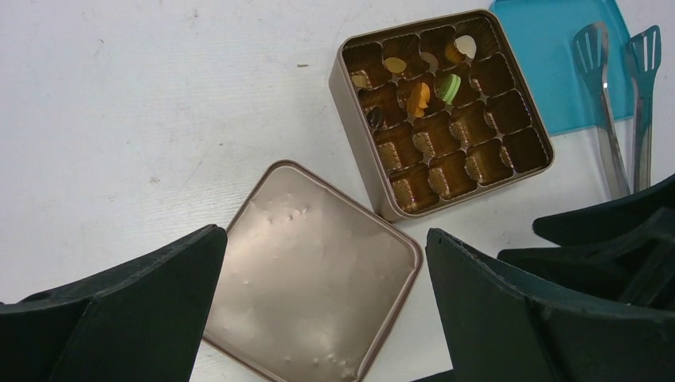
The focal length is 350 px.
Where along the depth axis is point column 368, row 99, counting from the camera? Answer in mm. About 363 mm.
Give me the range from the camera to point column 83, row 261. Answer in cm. Around 31.2 cm.
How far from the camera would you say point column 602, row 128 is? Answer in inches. It's roughly 16.8 in from the lens.
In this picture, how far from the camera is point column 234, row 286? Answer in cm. Approximately 32.8 cm.
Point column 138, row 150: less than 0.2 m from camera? No
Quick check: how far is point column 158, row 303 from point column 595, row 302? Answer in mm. Straight line: 107 mm.
